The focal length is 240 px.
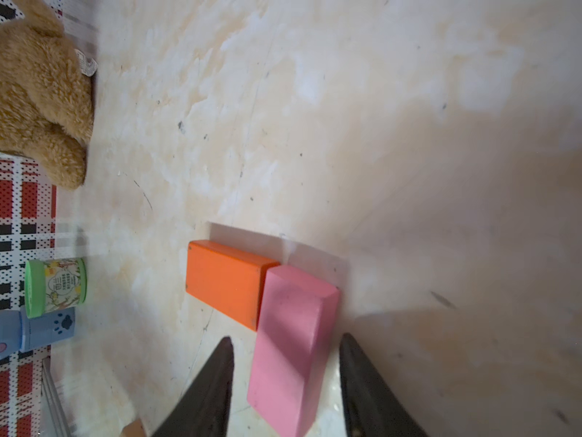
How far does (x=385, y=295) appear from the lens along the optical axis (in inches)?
3.58

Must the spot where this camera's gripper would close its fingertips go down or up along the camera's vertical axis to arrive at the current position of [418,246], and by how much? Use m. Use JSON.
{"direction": "up", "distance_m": 0.040}

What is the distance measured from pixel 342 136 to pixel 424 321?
0.227ft

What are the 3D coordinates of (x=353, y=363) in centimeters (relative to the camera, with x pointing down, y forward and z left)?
(4.3, 8.0, -2.0)

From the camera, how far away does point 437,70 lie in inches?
3.16

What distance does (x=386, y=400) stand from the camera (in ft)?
0.23

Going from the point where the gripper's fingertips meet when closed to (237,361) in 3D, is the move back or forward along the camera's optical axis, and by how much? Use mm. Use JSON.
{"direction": "forward", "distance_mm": 43}

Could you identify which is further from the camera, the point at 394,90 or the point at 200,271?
the point at 200,271

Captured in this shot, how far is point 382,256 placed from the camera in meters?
0.09

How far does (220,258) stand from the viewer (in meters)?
0.12

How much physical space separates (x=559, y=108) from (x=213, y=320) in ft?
0.56

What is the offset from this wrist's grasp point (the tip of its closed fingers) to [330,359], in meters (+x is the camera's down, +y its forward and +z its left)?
(0.005, 0.007, -0.019)

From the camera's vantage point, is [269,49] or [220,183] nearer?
[269,49]

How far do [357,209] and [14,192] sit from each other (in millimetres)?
666

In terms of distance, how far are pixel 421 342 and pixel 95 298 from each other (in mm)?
362

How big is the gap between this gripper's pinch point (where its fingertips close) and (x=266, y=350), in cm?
1.1

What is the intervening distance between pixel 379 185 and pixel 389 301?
0.04 meters

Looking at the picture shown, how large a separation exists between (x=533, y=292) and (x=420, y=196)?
0.121 feet

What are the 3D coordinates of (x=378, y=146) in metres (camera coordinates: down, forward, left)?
(-0.025, 0.092, -0.032)

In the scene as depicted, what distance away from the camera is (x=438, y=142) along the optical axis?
80 mm

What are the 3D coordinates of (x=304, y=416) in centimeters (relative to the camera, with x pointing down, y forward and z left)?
(7.2, 9.7, -0.5)

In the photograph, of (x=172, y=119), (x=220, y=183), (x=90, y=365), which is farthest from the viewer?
(x=90, y=365)

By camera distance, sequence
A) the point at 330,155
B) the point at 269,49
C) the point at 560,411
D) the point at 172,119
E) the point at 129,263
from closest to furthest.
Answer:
the point at 560,411
the point at 330,155
the point at 269,49
the point at 172,119
the point at 129,263

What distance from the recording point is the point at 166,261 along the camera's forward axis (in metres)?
0.19

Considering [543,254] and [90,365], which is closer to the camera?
[543,254]

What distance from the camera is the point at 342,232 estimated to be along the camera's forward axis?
0.10m

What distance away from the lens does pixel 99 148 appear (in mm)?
286
